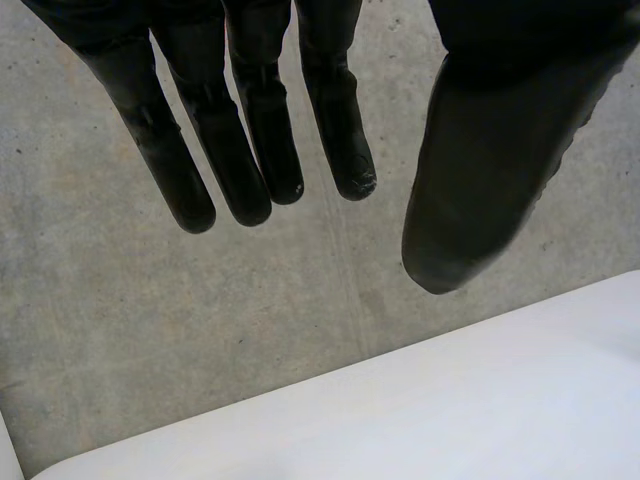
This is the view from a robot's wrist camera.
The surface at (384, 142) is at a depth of 69 cm.
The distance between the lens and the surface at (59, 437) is 60 cm.
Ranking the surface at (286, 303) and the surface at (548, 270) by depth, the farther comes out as the surface at (548, 270).
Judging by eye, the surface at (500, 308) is 77 cm from the camera.
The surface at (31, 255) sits 58 cm from the camera.
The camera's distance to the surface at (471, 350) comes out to 65 cm.
